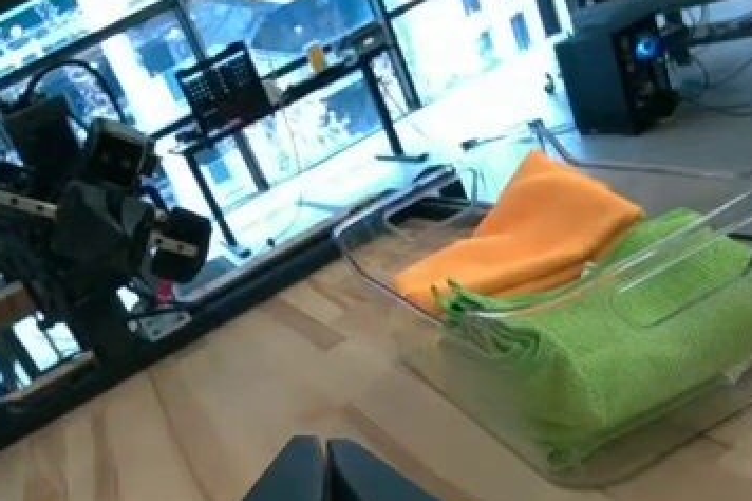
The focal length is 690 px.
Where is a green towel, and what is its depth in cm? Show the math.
Location: (607, 358)
Edges: (507, 382), (739, 243)
Size in the image = √((739 - 507)² + (382 - 243)²) = 270 px
Real size ≈ 12.3 cm
Distance = focal length × real size / size in the image = 690 × 12.3 / 270 = 31.4 cm
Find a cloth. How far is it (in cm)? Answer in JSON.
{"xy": [560, 216], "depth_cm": 38.8}
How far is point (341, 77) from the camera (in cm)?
448.4
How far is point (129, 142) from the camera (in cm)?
58.2
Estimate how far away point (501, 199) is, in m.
0.43
